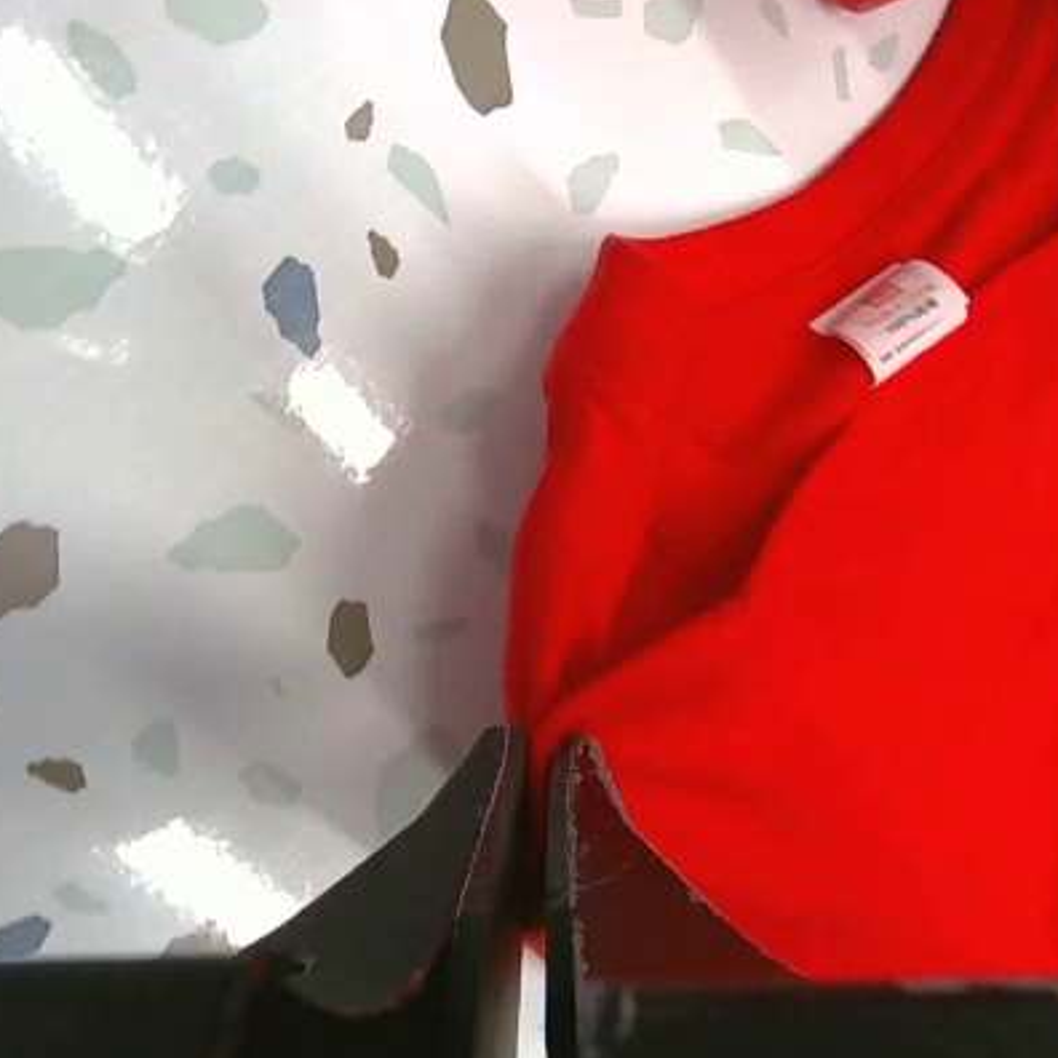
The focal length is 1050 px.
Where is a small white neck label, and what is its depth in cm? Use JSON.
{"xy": [909, 305], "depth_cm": 21.5}
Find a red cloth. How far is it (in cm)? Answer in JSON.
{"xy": [1003, 661], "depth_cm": 25.5}
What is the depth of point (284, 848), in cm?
18.6
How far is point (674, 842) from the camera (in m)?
0.210
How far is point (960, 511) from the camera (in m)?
0.241
